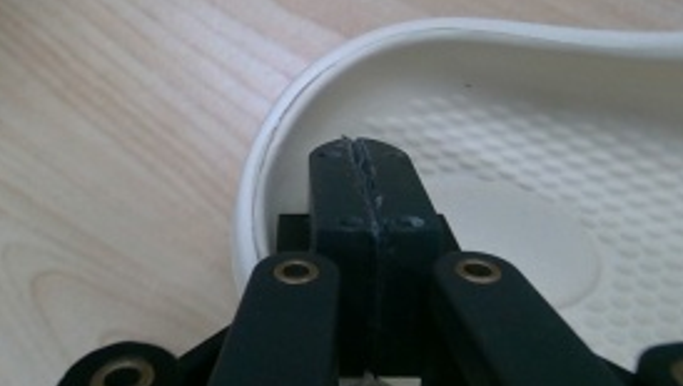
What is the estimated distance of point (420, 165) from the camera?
5.39 inches

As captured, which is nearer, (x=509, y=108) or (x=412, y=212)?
(x=412, y=212)

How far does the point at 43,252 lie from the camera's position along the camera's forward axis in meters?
0.157

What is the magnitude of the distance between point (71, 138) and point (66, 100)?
0.047ft

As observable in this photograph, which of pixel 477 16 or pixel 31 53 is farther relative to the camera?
pixel 31 53

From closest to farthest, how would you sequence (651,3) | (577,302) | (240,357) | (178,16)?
(240,357) → (577,302) → (651,3) → (178,16)

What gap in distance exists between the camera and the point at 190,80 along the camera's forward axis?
0.166 metres

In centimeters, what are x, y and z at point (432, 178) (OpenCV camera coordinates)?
(2.2, -0.4, 13.6)

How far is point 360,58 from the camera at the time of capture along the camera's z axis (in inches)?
4.90

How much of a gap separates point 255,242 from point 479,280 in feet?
0.186

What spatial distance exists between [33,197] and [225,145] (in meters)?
0.063

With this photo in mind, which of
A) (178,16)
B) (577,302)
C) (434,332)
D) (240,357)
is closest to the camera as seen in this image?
(240,357)

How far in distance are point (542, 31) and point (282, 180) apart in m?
0.067

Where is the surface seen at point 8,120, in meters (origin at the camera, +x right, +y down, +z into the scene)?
(-0.111, -0.024, 0.172)

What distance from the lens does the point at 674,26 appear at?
0.149 meters

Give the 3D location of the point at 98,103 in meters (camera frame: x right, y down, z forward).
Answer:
(-0.079, -0.029, 0.169)

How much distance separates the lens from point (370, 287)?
3.24 inches

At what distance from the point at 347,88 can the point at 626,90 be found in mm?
62

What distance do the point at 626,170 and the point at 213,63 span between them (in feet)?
0.387

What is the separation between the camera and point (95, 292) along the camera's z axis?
0.151 meters

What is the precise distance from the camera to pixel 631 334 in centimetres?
10.7

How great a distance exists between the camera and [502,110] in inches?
5.25
